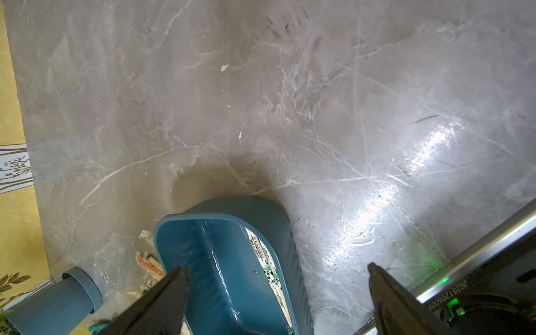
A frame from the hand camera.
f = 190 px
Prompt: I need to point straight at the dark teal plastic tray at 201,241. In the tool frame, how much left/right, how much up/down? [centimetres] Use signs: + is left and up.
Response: (10.2, -12.3)

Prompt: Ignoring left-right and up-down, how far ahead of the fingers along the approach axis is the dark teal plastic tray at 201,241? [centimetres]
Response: 13.7

